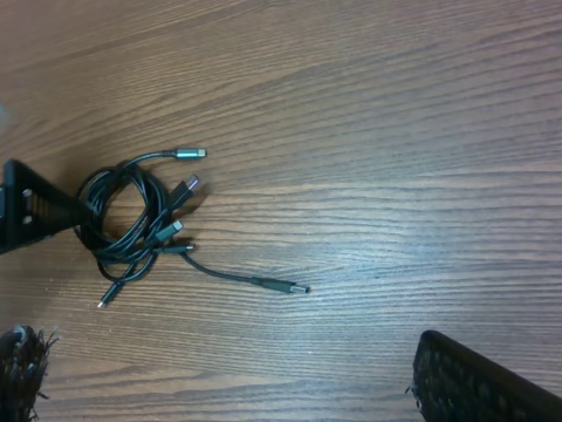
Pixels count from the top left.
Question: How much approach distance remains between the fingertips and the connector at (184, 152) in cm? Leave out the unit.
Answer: 30.1

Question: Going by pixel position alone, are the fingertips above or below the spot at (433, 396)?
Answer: above

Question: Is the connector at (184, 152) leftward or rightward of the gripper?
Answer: left

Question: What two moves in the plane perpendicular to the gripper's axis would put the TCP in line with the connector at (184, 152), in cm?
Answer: 5.2 left, 3.7 down

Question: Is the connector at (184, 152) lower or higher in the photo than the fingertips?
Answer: higher

